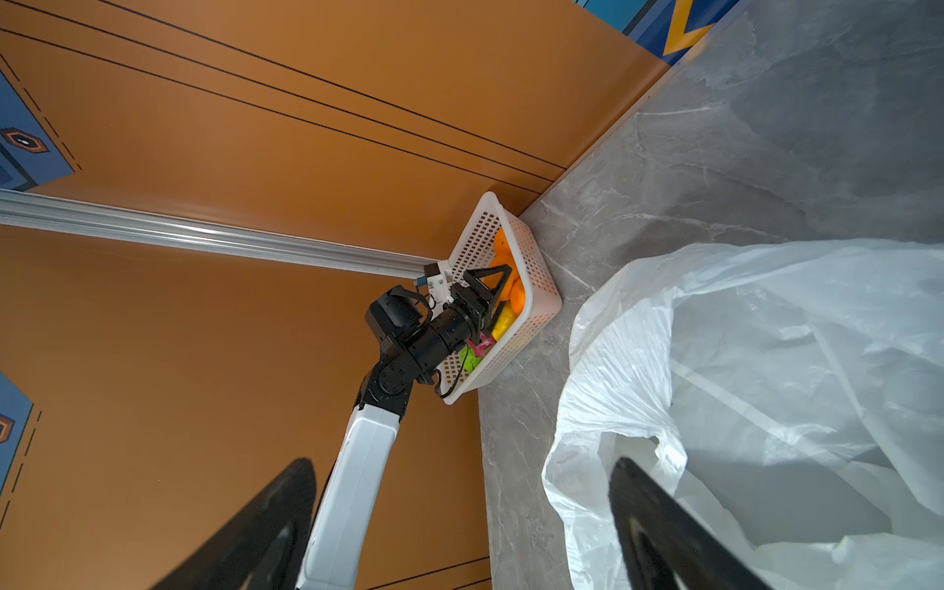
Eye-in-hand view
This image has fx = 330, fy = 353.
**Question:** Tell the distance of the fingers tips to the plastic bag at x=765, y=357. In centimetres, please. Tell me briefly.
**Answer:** Distance from the fingertips to the plastic bag: 35.8 cm.

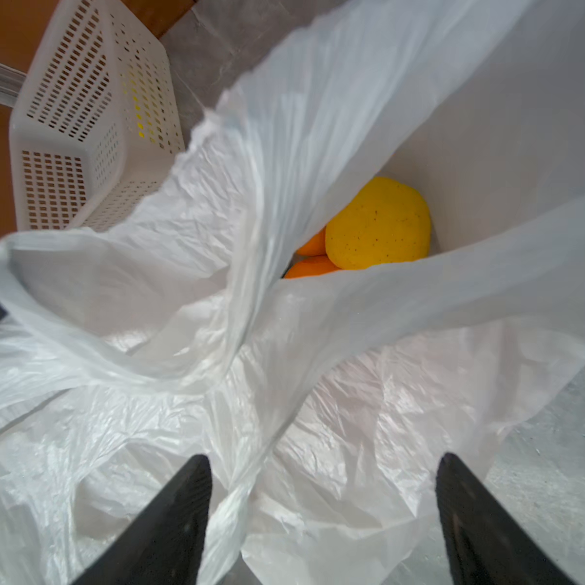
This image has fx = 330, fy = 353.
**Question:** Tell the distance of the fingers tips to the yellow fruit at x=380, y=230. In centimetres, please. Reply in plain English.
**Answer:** Distance from the fingertips to the yellow fruit at x=380, y=230: 16.0 cm.

